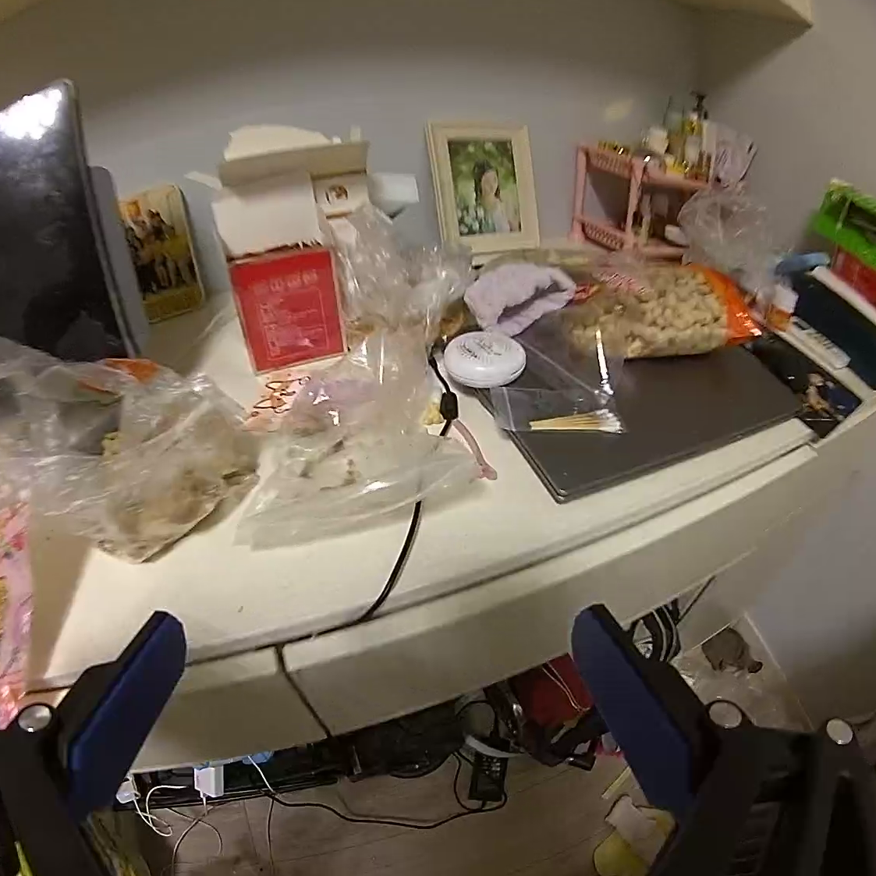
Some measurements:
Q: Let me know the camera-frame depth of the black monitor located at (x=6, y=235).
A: Relative to the camera, the black monitor located at (x=6, y=235) sits at a depth of 30.9 centimeters.
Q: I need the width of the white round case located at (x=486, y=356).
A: A grasp on the white round case located at (x=486, y=356) requires a jaw opening of about 7.5 centimeters.
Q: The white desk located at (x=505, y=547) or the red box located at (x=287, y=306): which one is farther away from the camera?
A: Between the red box located at (x=287, y=306) and the white desk located at (x=505, y=547), the one that lies farther from the camera is the red box.
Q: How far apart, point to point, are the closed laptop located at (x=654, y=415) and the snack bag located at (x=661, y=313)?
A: The direct distance between the closed laptop located at (x=654, y=415) and the snack bag located at (x=661, y=313) works out to 11.5 centimeters.
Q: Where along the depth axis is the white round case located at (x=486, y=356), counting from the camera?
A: The distance between the lens and the white round case located at (x=486, y=356) is 39.6 centimeters.
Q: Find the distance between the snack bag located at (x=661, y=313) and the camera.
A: The snack bag located at (x=661, y=313) is at a depth of 38.7 centimeters.
